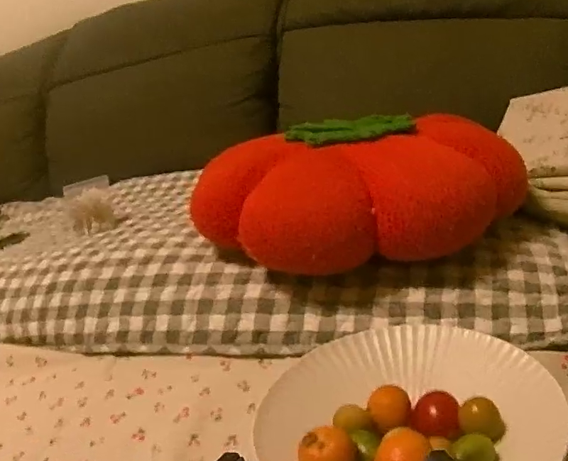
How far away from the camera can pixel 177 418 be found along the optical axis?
41.3 cm

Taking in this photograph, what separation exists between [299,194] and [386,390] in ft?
0.635

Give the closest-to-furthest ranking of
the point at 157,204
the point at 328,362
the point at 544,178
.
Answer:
the point at 328,362 → the point at 544,178 → the point at 157,204

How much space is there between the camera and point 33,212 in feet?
3.378

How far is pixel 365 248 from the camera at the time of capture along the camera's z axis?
0.461 meters

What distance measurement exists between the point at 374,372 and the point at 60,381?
0.329 m

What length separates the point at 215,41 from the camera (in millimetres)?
1036

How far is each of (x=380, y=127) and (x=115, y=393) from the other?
381 millimetres

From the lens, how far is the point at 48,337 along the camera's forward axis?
560mm

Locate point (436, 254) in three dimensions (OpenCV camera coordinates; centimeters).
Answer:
(13.5, 2.0, 46.1)

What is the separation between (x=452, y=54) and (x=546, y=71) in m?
0.164

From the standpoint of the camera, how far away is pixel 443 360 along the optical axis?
0.392 metres

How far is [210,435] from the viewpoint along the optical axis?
388mm

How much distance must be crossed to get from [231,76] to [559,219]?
68.1 cm

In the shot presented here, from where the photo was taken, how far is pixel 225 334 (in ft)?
1.609

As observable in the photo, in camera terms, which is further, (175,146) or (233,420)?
(175,146)

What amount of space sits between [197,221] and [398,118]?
0.244 m

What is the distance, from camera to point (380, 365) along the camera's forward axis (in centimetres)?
40.4

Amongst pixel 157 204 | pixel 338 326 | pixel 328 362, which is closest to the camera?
pixel 328 362

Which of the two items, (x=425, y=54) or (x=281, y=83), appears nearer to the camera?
(x=425, y=54)

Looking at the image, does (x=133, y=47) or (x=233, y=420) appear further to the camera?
(x=133, y=47)

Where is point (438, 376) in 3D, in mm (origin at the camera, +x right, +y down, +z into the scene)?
(119, 111, 385)

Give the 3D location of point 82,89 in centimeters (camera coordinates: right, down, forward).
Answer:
(-46.7, -34.1, 114.5)
